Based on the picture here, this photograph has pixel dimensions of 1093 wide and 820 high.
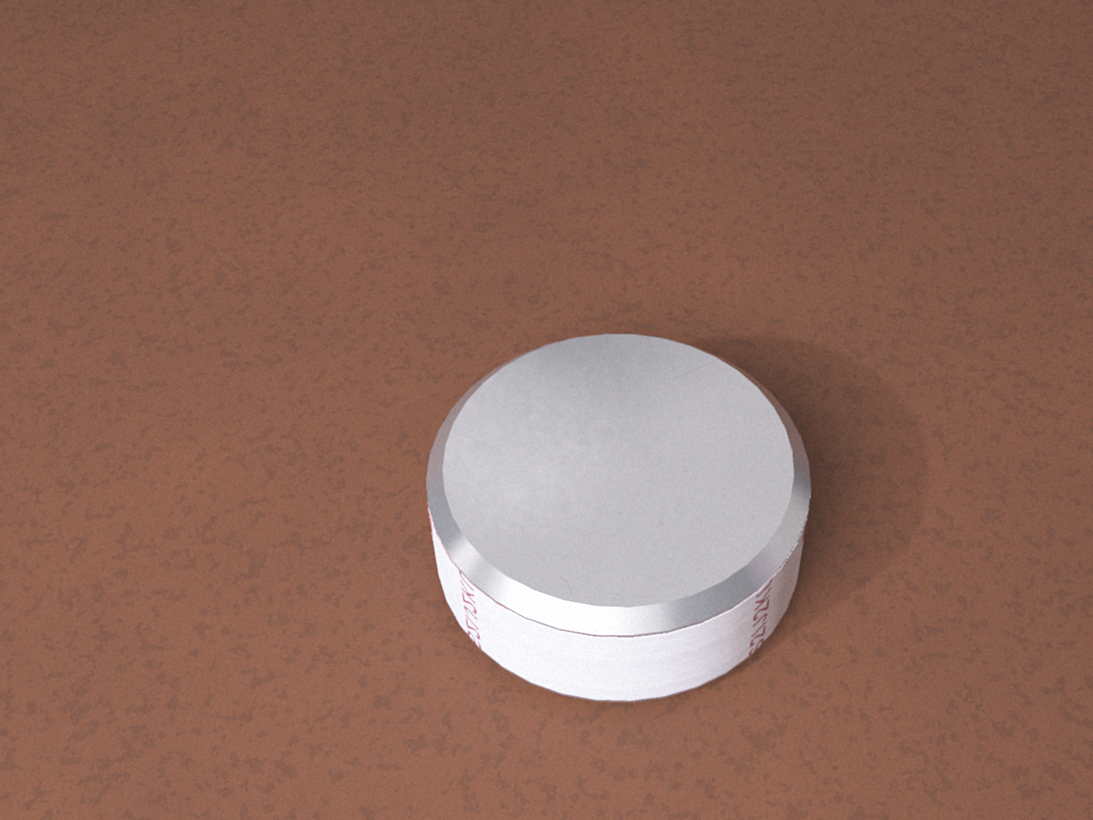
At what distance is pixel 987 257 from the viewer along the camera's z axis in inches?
16.03

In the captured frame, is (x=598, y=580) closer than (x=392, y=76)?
Yes

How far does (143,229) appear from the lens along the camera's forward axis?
42.8 centimetres

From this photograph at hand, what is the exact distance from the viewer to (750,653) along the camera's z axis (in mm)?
320

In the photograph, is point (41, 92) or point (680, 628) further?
point (41, 92)

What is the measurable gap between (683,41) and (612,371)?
18.5cm

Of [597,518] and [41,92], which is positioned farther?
[41,92]

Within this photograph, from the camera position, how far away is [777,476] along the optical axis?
1.032ft

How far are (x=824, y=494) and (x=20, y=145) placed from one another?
27.5cm

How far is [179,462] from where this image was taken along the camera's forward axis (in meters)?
0.37

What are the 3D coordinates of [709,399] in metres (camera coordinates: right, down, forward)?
(0.037, -0.002, 0.330)

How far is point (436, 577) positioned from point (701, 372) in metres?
0.08

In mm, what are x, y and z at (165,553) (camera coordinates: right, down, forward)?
(-92, 35, 350)

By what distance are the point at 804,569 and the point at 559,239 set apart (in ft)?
0.43

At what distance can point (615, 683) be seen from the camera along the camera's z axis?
12.16 inches

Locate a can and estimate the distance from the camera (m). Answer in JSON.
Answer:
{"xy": [618, 516], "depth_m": 0.309}

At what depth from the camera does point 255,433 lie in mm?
374

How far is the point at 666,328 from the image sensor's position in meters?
0.39
